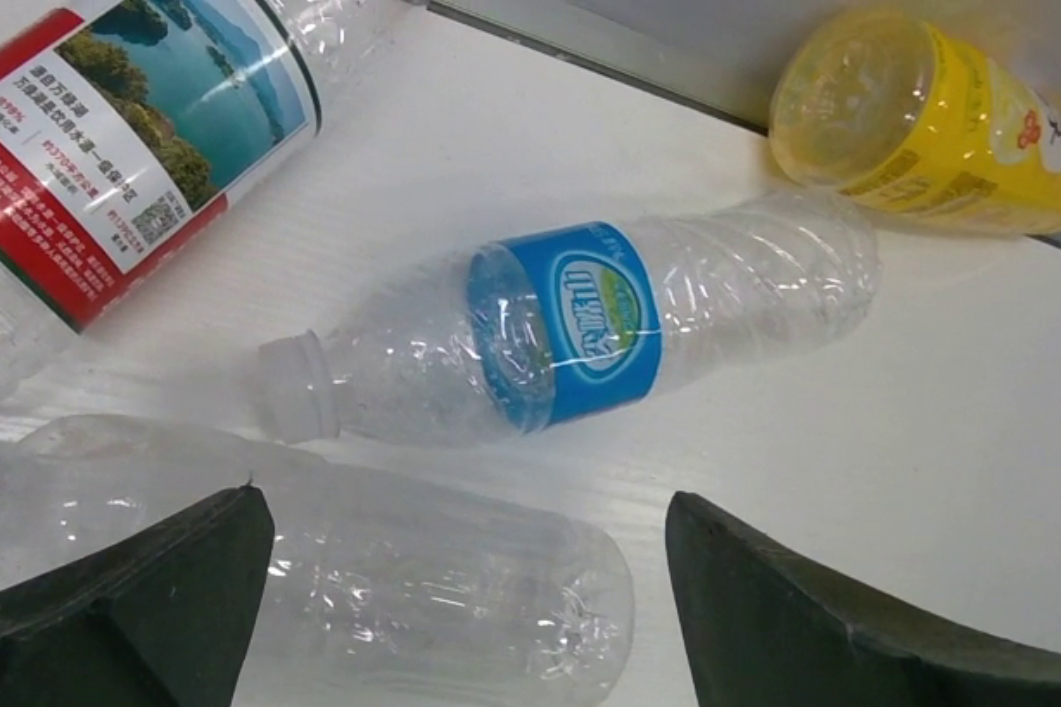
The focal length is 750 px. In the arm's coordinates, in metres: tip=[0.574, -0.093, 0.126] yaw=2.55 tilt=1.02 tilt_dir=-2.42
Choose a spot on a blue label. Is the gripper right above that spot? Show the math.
Blue label: pixel (583, 265)
Where the gripper would land: (351, 492)
Offset right in the picture ≈ 0.058 m
Offset up in the picture ≈ 0.070 m
Picture right, in the arm's axes = (cos(yaw), sin(yaw)) = (cos(2.55), sin(2.55)) = (-0.830, 0.558)
Picture up, in the arm's axes = (-sin(yaw), cos(yaw)) = (-0.558, -0.830)
Move = offset right * picture right + offset up * picture up = 0.058 * (-0.830, 0.558) + 0.070 * (-0.558, -0.830) = (-0.087, -0.026) m
Goal = tip + move = (0.574, -0.093) + (-0.087, -0.026) = (0.487, -0.119) m
Length of the move = sqrt((-0.087)^2 + (-0.026)^2) = 0.091 m
Lined up (within 0.02 m)? 0.091 >= 0.02, so no
